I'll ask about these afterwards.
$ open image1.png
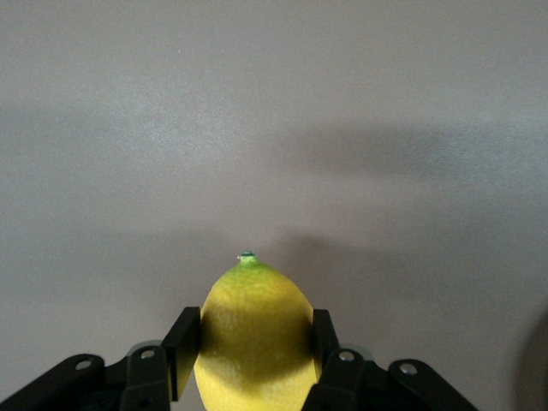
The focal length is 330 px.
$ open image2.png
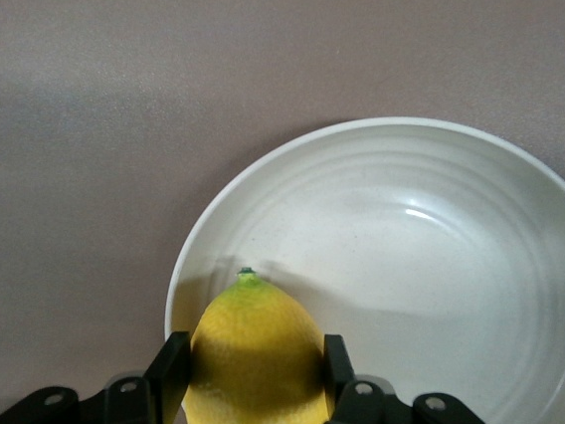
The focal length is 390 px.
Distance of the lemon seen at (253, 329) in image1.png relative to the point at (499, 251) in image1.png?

19.2 cm

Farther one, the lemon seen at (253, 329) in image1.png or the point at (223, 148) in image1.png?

the point at (223, 148) in image1.png

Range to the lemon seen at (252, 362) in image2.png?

13.9 cm

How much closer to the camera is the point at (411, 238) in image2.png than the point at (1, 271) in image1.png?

8.2 cm

